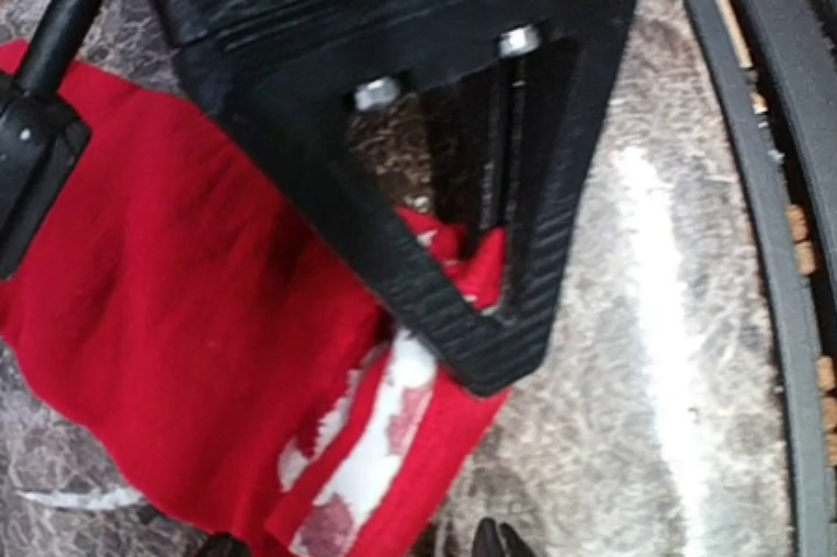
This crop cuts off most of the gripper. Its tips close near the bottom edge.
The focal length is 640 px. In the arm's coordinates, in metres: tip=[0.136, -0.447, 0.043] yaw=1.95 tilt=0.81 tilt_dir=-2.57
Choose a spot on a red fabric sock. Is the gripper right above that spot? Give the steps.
Red fabric sock: at (179, 313)
Where the gripper would land: (378, 539)
Gap right in the image: about -0.044 m
Gap up in the image: about 0.047 m
Image right, in the arm's axes = (cos(yaw), sin(yaw)) = (cos(1.95), sin(1.95)) = (-0.370, 0.929)
Image up, in the arm's axes = (-sin(yaw), cos(yaw)) = (-0.929, -0.370)
Move = gap right * image right + gap up * image up = -0.044 * (-0.370, 0.929) + 0.047 * (-0.929, -0.370) = (-0.027, -0.058) m
New position = tip + move = (0.136, -0.447) + (-0.027, -0.058) = (0.109, -0.505) m
Distance to move = sqrt((-0.027)^2 + (-0.058)^2) = 0.064 m
Lined up (within 0.02 m)? 0.064 >= 0.02, so no
